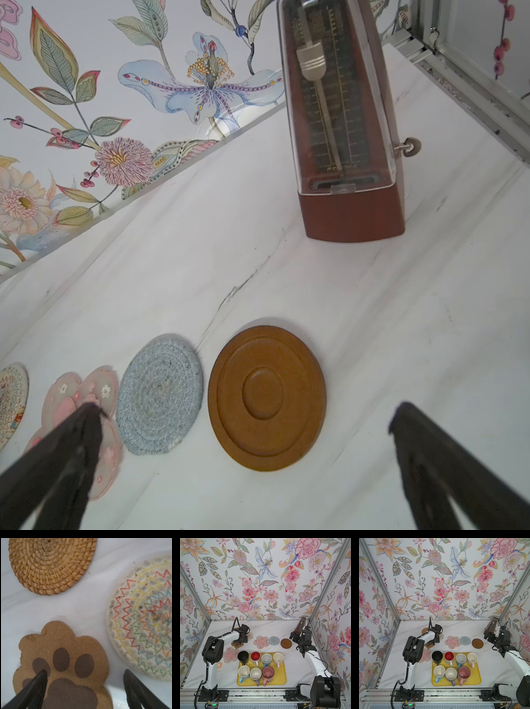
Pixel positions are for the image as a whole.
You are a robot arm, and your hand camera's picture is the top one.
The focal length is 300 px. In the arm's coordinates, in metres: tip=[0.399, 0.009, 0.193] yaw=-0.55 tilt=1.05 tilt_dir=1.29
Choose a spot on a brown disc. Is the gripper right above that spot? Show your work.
Brown disc: at (266, 396)
Going straight down, the gripper lands at: (334, 428)
Gap right in the picture ~ -0.053 m
Gap up in the picture ~ 0.023 m
Picture right, in the arm's axes = (cos(yaw), sin(yaw)) = (cos(-0.55), sin(-0.55)) = (0.853, -0.523)
Picture up, in the arm's axes = (-sin(yaw), cos(yaw)) = (0.523, 0.853)
Move = gap right * picture right + gap up * picture up = -0.053 * (0.853, -0.523) + 0.023 * (0.523, 0.853) = (-0.033, 0.047) m
New position = tip + move = (0.399, 0.009) + (-0.033, 0.047) = (0.366, 0.056) m
Distance to move = sqrt((-0.033)**2 + 0.047**2) = 0.057 m
Lined up (within 0.02 m)? 0.057 >= 0.02, so no
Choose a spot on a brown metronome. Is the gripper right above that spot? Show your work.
Brown metronome: at (344, 137)
Going straight down, the gripper lands at: (334, 428)
Gap right in the picture ~ 0.052 m
Gap up in the picture ~ 0.173 m
Picture right, in the arm's axes = (cos(yaw), sin(yaw)) = (cos(-0.55), sin(-0.55)) = (0.853, -0.523)
Picture up, in the arm's axes = (-sin(yaw), cos(yaw)) = (0.523, 0.853)
Move = gap right * picture right + gap up * picture up = 0.052 * (0.853, -0.523) + 0.173 * (0.523, 0.853) = (0.135, 0.120) m
New position = tip + move = (0.399, 0.009) + (0.135, 0.120) = (0.534, 0.129) m
Distance to move = sqrt(0.135**2 + 0.120**2) = 0.181 m
Lined up (within 0.02 m)? 0.181 >= 0.02, so no
